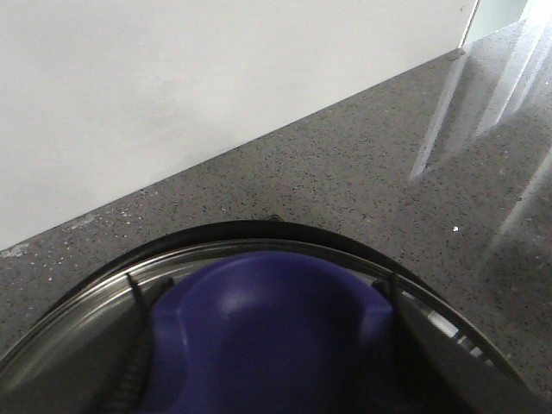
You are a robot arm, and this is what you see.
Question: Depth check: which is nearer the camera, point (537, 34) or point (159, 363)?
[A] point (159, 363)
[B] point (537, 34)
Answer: [A]

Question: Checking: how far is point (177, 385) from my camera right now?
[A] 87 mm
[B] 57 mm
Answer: [A]

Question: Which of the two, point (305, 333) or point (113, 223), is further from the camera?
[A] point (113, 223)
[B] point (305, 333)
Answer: [A]

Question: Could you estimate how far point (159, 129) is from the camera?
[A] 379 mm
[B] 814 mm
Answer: [A]

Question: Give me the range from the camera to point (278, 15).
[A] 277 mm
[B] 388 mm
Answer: [B]

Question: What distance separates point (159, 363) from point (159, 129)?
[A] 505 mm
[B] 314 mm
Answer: [B]

